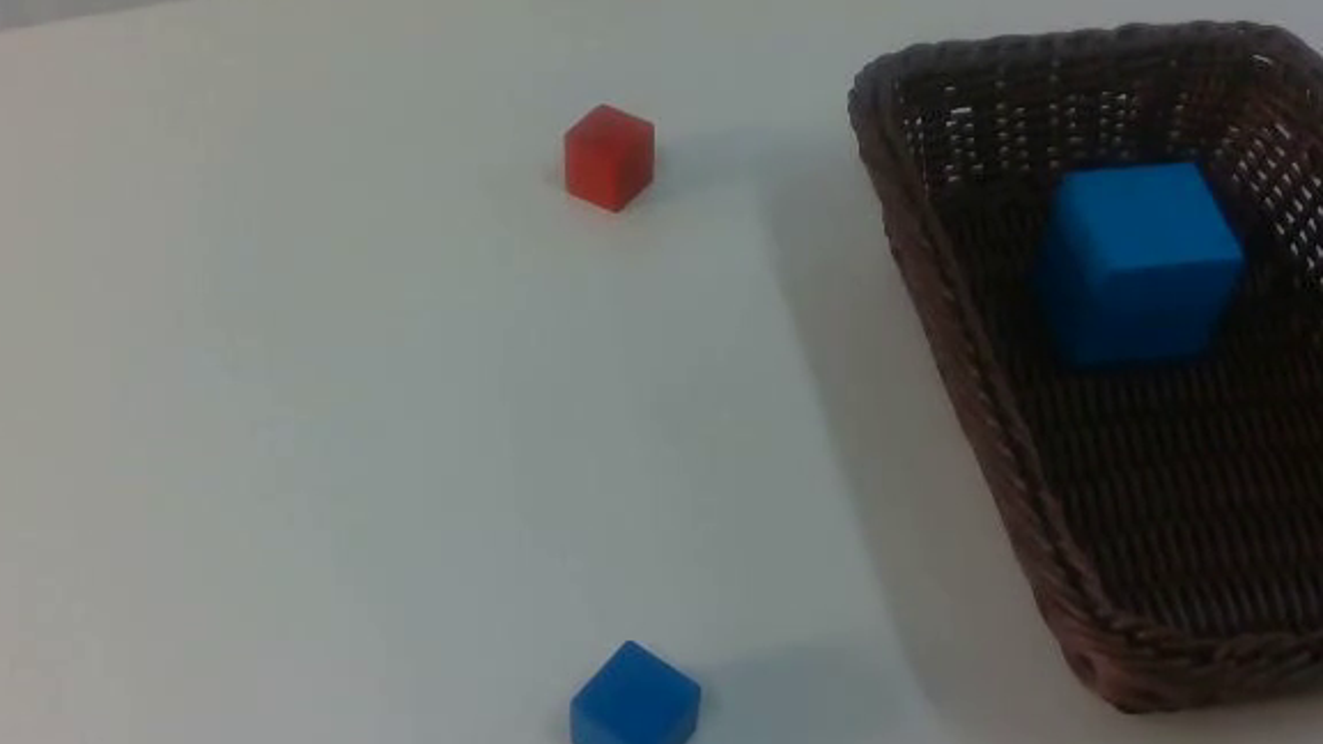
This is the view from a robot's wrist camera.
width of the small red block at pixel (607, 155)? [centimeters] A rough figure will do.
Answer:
My estimate is 4 centimeters.
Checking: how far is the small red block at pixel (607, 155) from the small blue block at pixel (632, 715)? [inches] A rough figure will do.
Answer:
My estimate is 10 inches.
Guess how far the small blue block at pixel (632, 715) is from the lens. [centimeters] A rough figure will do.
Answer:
Around 42 centimeters.
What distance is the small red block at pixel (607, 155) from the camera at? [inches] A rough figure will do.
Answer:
23 inches.
